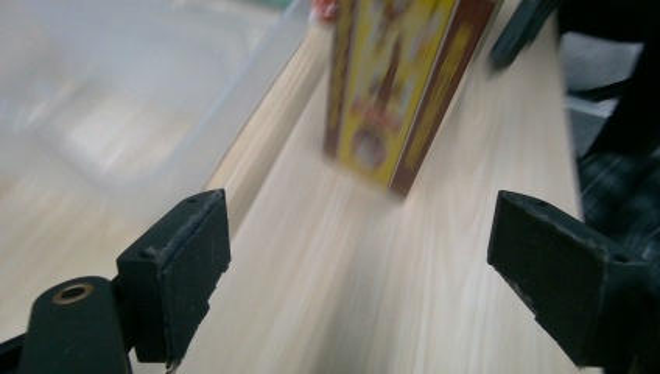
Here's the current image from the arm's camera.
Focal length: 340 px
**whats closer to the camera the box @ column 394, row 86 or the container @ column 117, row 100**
The box

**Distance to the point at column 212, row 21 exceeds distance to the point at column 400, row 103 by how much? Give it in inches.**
5.3 in

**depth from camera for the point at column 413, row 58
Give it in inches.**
5.4 in

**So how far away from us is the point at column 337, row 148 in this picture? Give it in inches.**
7.9 in

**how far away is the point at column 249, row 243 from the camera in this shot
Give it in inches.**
7.0 in

